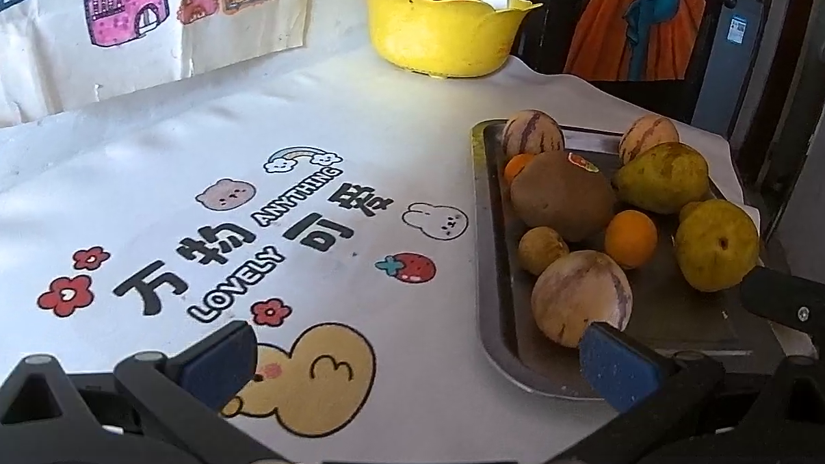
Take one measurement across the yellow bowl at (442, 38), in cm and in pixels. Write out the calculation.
Actual span ≈ 16.5 cm
Edges: (368, 19), (513, 39)
Span in the image = √((513 - 368)² + (39 - 19)²) = 146 px
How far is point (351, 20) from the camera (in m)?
0.596
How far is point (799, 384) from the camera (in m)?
0.070
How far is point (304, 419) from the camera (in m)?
0.176
